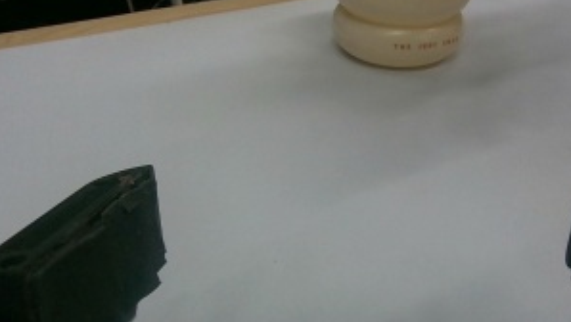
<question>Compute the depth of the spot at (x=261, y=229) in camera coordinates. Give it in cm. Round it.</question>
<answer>20 centimeters</answer>
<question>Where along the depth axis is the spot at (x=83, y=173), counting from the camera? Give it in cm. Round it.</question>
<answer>24 centimeters</answer>
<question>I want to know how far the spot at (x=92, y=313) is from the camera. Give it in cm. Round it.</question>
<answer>7 centimeters</answer>
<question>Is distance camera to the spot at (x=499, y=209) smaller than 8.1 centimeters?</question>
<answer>no</answer>
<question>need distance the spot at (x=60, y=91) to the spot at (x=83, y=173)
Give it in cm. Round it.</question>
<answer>10 centimeters</answer>
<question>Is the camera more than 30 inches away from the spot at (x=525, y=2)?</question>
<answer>no</answer>
